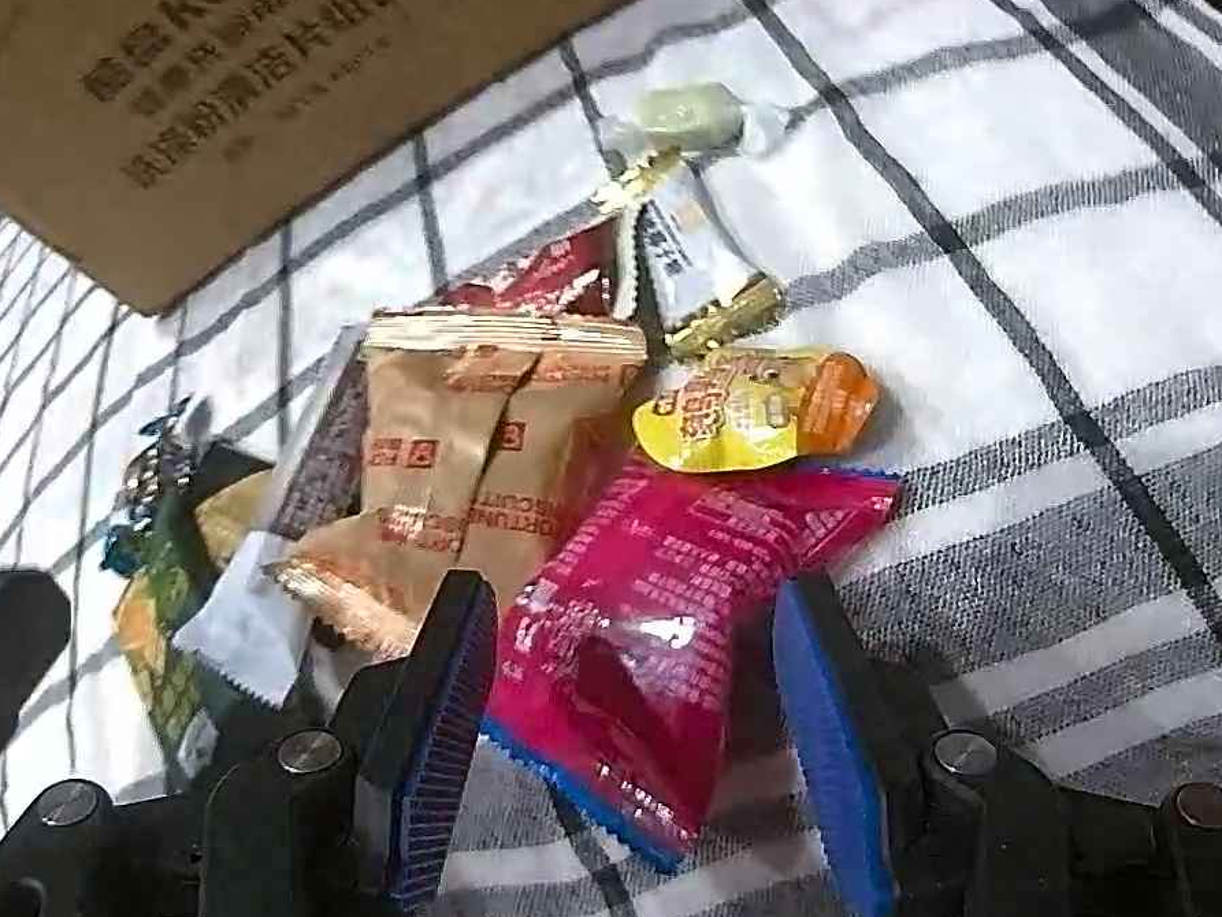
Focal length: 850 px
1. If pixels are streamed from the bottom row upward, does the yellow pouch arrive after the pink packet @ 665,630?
Yes.
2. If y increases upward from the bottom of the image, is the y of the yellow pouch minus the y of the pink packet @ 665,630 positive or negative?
Positive.
